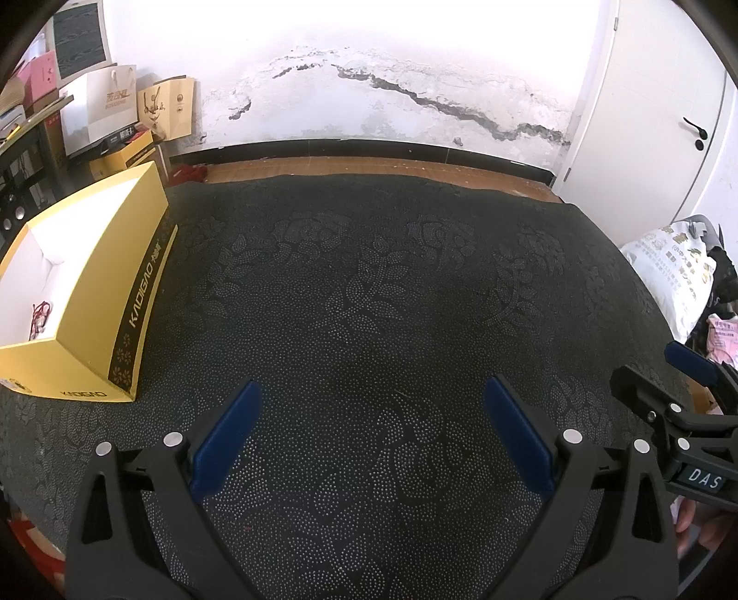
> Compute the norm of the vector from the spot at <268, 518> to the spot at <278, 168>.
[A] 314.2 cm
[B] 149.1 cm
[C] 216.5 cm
B
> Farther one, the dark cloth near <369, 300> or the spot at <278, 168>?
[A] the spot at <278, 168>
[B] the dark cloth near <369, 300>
A
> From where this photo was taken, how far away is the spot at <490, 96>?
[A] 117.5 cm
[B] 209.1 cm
A
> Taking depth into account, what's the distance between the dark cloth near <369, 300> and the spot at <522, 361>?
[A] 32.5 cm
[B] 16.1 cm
B
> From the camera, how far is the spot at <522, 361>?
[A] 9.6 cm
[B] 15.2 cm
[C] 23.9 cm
C
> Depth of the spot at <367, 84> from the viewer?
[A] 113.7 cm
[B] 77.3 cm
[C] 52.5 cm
A
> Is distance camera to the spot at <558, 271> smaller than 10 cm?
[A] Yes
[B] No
B
